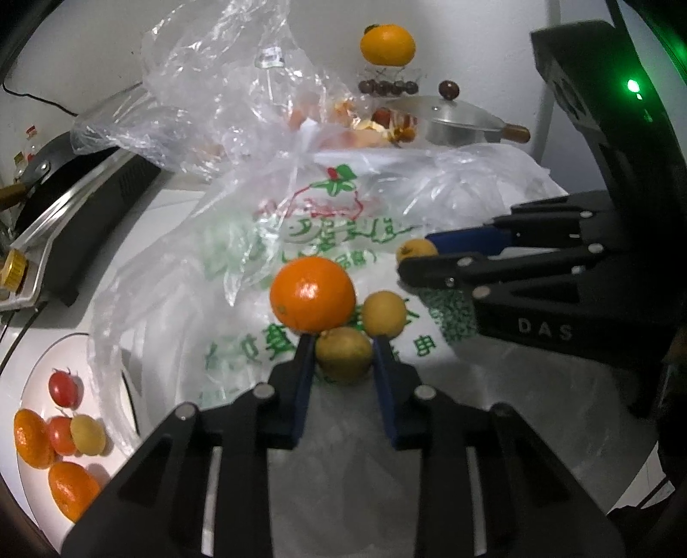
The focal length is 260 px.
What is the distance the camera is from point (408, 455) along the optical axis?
0.329 feet

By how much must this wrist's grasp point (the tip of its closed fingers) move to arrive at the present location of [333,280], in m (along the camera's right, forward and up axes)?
(-0.004, -0.004, 0.034)

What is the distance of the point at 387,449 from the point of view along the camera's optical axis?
10.3 cm

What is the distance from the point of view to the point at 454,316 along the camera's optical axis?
15.2 centimetres

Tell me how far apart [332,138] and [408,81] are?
35.2cm

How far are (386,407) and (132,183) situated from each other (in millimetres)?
412

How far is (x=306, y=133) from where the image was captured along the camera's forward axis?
0.166 m

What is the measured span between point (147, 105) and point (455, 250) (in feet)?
1.506

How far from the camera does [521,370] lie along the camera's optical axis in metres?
0.122

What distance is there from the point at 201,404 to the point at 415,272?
0.451ft

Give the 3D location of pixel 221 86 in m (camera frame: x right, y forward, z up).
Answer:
(-0.124, 0.197, 0.197)

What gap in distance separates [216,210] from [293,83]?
193 millimetres

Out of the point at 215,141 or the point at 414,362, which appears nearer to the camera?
the point at 414,362

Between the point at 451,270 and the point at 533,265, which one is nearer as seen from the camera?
the point at 533,265

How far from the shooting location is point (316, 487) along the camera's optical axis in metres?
0.091

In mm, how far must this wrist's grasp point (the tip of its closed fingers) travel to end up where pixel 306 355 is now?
30

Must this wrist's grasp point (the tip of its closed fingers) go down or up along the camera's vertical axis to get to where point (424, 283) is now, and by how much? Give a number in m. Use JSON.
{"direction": "up", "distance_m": 0.031}

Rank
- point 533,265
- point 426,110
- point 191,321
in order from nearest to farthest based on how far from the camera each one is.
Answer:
1. point 533,265
2. point 191,321
3. point 426,110

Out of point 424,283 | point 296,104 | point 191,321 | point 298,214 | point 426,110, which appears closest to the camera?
point 191,321

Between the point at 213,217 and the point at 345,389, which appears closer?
the point at 345,389

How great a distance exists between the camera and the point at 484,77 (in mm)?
451

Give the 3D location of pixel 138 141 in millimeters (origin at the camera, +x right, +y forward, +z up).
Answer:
(-265, 232, 177)

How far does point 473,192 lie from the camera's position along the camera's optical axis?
0.152 m

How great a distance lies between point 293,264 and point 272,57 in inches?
10.07

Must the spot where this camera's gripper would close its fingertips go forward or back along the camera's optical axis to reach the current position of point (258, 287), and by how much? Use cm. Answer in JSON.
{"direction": "forward", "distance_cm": 3.0}

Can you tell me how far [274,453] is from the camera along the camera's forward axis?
0.103 m

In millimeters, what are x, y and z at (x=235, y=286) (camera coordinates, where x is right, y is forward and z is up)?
(-65, 151, -5)
